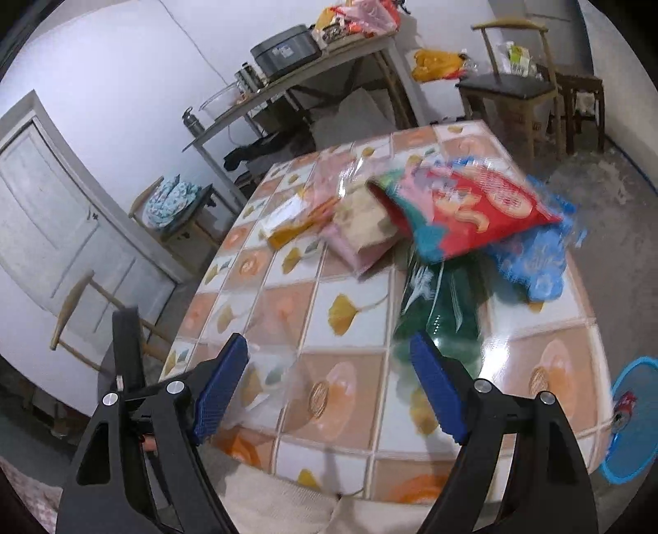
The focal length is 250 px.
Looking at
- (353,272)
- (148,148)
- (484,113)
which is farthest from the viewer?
(148,148)

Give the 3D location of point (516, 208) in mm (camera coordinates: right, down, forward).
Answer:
(166, -54, 171)

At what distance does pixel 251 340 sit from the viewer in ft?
1.018

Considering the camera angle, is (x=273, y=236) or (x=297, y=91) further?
(x=297, y=91)

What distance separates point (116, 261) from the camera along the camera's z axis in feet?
4.350

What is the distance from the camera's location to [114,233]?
130.8cm

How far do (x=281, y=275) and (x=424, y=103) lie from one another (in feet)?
5.337

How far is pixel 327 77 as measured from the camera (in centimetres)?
146.8

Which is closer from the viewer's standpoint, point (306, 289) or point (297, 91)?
point (306, 289)

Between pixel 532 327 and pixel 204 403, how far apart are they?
9.15 inches

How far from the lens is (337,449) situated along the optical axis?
0.585ft

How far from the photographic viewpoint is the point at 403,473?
14.2cm

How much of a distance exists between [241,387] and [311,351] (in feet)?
0.337

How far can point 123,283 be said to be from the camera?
1368 millimetres

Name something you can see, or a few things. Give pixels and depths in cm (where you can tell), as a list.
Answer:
- blue wrapper (534, 262): 17.1 cm
- green bottle (444, 316): 14.8 cm
- blue-rimmed bin (629, 431)
- red snack bag (481, 209): 18.1 cm
- bench (345, 320): 26.5 cm

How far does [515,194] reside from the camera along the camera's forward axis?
0.183m

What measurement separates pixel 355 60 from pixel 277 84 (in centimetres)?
96.4

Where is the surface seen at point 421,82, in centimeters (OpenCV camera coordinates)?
(63.6, -125.9, 125.8)
